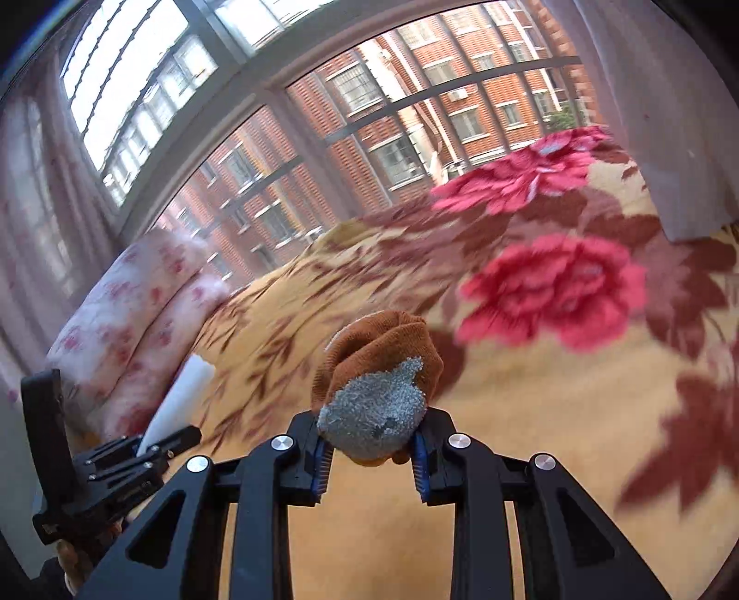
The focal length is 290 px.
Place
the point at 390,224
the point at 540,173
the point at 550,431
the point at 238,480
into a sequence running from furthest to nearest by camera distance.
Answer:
the point at 390,224, the point at 540,173, the point at 550,431, the point at 238,480

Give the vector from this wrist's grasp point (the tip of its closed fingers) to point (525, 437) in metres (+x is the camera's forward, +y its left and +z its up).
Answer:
(0.024, -0.098, -0.039)

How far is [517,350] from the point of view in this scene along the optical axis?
212mm

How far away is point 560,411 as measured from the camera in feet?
0.499

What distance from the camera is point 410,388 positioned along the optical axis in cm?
8.6

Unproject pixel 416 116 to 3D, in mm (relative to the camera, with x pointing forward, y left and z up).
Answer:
(530, -103, 476)

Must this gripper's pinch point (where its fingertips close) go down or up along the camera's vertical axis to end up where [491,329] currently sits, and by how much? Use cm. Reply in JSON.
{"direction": "up", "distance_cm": 2.9}

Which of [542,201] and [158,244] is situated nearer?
[542,201]

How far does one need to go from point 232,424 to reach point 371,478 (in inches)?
9.08

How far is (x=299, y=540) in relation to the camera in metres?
0.152

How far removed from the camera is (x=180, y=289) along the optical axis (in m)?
0.648

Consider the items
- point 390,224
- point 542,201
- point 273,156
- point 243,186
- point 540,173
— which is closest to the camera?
point 542,201

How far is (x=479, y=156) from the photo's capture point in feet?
1.836

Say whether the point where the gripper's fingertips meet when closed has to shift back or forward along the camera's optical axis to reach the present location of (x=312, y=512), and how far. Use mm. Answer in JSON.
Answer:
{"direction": "forward", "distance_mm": 43}

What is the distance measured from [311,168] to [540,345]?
0.563 m

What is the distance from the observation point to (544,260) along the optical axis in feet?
0.853

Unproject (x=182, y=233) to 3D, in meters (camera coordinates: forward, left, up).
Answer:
(0.657, 0.546, 0.251)

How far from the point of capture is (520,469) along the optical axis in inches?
2.77

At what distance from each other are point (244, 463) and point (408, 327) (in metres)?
0.069

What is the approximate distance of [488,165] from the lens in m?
0.466

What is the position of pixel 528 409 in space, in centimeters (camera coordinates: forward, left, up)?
(17.0, -10.9, -6.2)

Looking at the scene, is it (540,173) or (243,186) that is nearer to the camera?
(540,173)

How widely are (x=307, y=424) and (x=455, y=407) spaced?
14.7 centimetres

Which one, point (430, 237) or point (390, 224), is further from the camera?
point (390, 224)

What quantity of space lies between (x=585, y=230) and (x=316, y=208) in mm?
670

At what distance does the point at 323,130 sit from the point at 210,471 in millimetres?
684

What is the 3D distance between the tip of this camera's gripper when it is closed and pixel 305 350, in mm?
252
